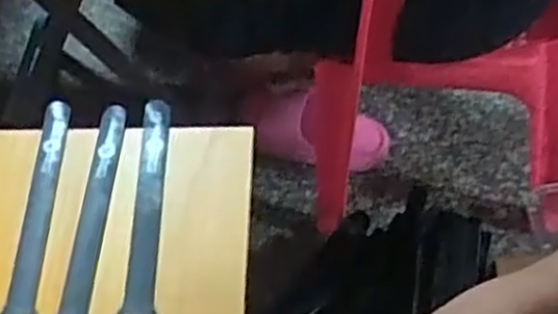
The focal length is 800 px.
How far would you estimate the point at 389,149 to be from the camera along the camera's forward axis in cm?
130.2

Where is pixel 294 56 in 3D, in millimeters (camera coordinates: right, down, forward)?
(19, -131, 1047)

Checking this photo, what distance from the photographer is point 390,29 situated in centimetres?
90.4

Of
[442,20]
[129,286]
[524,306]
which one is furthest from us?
[442,20]

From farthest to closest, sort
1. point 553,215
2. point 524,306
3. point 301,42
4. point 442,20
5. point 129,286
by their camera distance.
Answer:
point 553,215, point 301,42, point 442,20, point 129,286, point 524,306

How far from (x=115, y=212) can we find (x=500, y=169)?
35.43 inches

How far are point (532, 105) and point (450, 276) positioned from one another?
25.0 cm

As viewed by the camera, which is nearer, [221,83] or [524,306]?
[524,306]

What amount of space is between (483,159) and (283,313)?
0.51 metres

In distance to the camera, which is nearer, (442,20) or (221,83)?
(442,20)

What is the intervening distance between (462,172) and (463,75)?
14.01 inches

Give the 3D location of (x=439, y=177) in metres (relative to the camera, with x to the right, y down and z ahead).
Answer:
(0.259, 0.033, 1.298)

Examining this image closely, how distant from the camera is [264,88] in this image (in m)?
1.27

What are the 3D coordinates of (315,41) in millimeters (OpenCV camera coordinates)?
(47, -149, 1036)

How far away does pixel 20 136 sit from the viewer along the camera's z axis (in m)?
0.59

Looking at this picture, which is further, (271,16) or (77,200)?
(271,16)

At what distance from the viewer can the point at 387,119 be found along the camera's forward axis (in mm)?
1362

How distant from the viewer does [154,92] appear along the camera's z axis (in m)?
1.21

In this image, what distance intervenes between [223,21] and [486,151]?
1.982 feet

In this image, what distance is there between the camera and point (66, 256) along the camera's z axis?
53.1 centimetres

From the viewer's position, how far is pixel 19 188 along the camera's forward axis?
0.55m

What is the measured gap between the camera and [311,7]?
37.89 inches

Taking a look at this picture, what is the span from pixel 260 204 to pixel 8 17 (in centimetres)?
55.2
